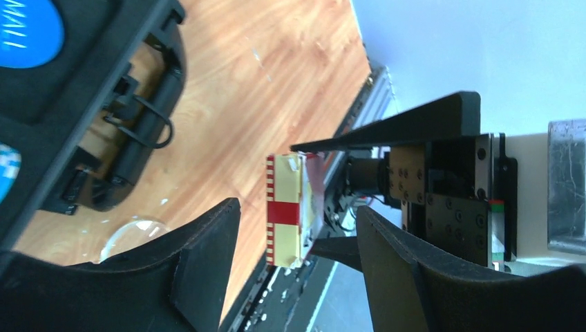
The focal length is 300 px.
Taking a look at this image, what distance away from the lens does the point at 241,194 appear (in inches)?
12.78

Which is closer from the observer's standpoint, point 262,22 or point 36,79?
point 36,79

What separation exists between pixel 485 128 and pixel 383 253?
28.11 inches

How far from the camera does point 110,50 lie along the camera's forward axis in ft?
0.554

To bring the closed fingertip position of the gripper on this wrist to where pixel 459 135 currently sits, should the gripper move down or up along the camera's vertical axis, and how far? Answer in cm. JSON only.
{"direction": "up", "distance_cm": 3.4}

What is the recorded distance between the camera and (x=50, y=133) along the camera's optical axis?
0.483 feet

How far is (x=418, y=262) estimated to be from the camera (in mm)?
73

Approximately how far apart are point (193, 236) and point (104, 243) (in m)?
0.169

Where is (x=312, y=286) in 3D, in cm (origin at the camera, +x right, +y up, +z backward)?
(2.0, -16.9, -43.2)

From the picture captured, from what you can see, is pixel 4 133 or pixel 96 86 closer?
pixel 4 133

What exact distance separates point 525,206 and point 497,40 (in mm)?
552

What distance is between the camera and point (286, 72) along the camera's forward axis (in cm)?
38.6

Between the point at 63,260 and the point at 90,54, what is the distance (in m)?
0.134

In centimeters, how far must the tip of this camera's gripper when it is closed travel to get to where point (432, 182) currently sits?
9.4

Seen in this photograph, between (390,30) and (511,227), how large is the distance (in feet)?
1.915

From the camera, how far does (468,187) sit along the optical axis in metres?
0.169

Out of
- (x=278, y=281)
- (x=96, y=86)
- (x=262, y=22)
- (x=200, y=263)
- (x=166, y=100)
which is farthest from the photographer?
(x=278, y=281)

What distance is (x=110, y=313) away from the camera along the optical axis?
0.053 m

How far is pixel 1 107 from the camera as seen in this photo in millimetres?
140

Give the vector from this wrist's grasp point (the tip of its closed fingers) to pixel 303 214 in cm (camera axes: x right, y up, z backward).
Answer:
(0.4, -0.8, -2.6)

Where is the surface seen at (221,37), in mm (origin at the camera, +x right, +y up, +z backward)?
(-78, 133, -300)

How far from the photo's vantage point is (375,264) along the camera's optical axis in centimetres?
10.4

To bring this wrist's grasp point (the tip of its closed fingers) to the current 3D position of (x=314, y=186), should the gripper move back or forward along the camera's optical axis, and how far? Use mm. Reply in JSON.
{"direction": "forward", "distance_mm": 43}

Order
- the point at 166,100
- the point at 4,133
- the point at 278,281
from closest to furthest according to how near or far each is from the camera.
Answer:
the point at 4,133, the point at 166,100, the point at 278,281

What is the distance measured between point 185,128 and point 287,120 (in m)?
0.153

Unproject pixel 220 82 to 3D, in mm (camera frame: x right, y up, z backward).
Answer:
(-79, 87, -299)

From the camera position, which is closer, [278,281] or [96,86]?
[96,86]
